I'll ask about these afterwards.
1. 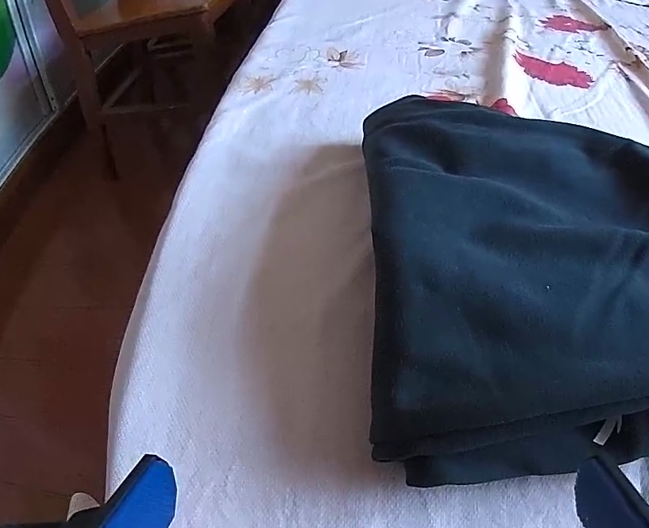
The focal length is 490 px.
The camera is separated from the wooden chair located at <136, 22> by eighty-nine centimetres.
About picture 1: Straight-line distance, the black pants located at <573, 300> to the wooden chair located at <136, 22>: one hundred one centimetres.
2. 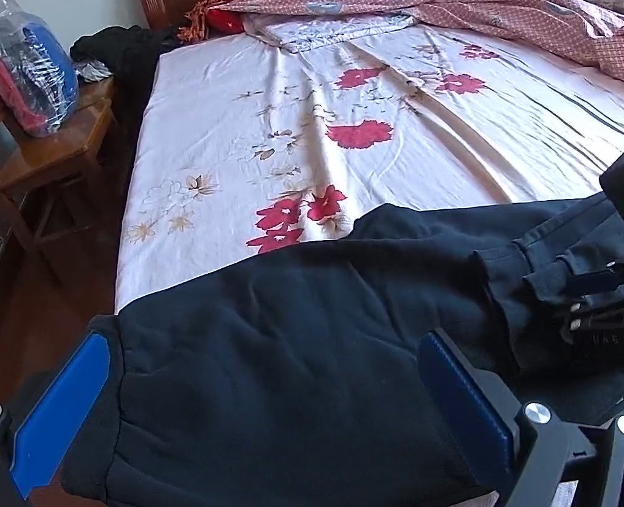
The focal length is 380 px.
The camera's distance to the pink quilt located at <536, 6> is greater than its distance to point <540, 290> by forty-seven centimetres.
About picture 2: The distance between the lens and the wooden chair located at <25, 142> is ninety-five centimetres.
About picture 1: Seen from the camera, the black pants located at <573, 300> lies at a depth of twenty-one centimetres.
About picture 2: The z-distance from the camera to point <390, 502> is eighteen centimetres.
